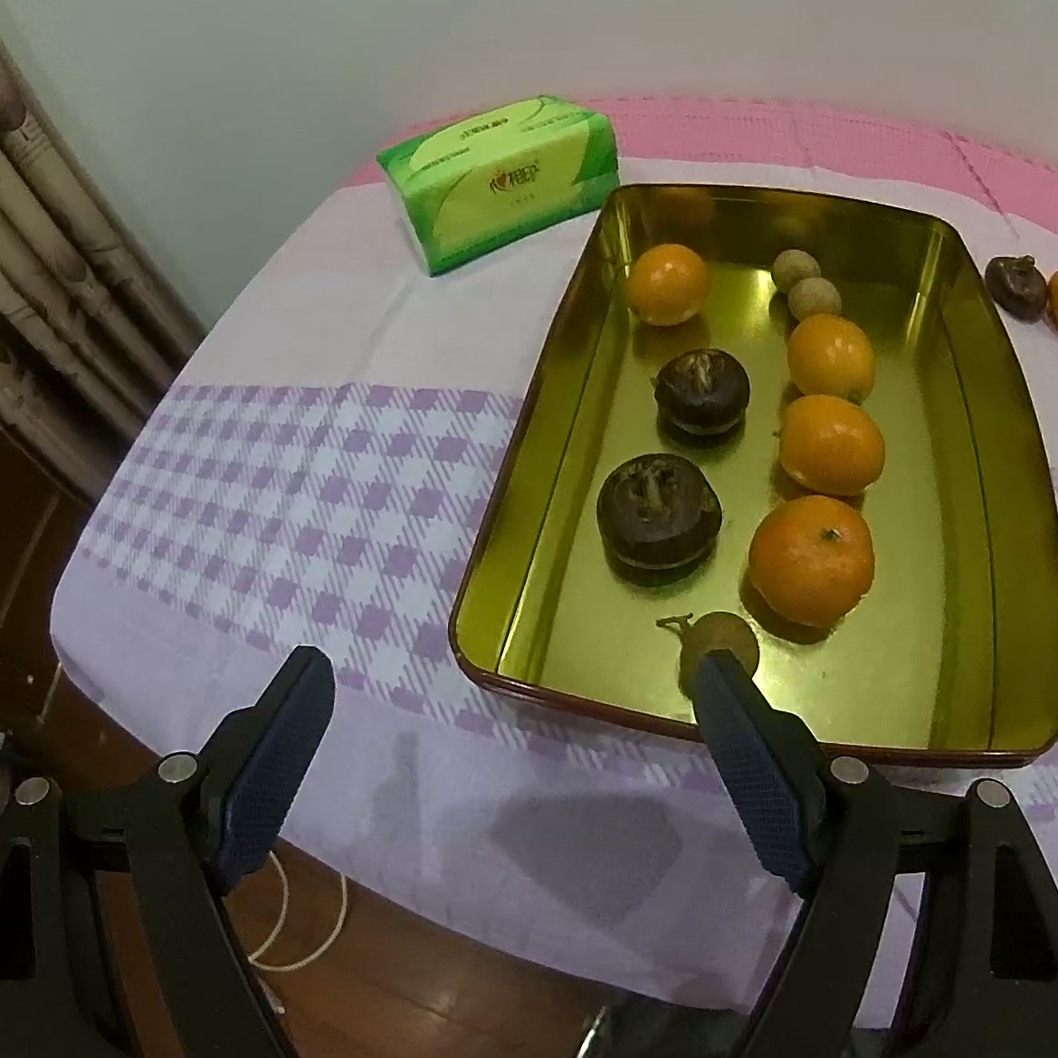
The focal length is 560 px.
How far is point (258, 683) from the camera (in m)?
0.203
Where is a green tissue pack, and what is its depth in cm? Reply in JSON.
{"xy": [500, 175], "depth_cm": 27.4}
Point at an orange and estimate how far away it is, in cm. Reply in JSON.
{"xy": [833, 449], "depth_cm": 16.0}
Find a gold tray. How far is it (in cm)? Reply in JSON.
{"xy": [948, 669], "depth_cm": 13.7}
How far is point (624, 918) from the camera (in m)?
0.131
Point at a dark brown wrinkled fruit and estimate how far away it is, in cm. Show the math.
Pixel: (656, 509)
Edge pixels: (601, 536), (712, 492)
Apparent size = √((712 − 601)² + (536 − 492)²) = 119 px
True size ≈ 3.9 cm
Depth = focal length × true size / apparent size = 560 × 3.9 / 119 = 18.4 cm
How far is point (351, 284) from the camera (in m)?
0.335
